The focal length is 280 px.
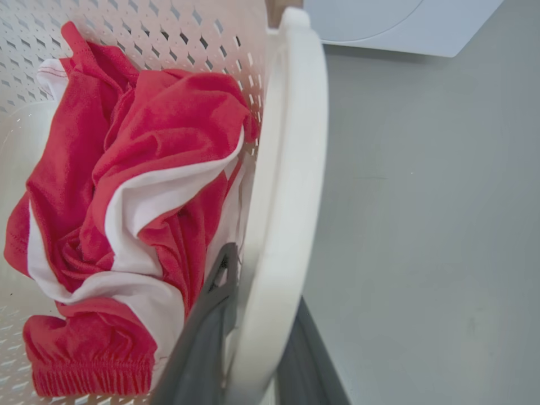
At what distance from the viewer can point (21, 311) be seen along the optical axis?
17.8 cm

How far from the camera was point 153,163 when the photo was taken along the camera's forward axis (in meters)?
0.120

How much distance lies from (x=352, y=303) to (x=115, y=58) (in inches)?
8.80

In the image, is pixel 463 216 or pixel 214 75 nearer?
pixel 214 75

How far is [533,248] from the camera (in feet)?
0.663

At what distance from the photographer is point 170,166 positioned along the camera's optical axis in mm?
122

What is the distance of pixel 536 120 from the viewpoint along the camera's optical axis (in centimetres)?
21.3

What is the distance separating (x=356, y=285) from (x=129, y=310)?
148 millimetres

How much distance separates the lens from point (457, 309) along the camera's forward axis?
0.189 meters

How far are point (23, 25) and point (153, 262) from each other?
0.577ft

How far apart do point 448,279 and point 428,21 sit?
185 mm

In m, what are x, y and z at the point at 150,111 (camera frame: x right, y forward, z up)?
(-0.058, 0.134, 0.045)

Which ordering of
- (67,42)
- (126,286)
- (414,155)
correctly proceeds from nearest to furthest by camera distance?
(126,286) < (67,42) < (414,155)

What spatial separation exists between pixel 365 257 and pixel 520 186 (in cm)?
11.9

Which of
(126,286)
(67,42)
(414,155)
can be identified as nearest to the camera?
(126,286)

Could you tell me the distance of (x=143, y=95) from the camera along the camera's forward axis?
0.149 metres

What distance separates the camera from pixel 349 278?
199mm

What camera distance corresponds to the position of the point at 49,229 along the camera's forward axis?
0.141 m

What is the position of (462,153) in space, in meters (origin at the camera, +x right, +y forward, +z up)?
(0.134, 0.206, 0.034)

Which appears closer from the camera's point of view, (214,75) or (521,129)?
(214,75)

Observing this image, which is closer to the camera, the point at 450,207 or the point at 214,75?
the point at 214,75

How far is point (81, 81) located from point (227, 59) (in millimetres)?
84

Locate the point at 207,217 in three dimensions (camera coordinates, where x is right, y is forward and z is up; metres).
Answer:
(-0.033, 0.143, -0.008)
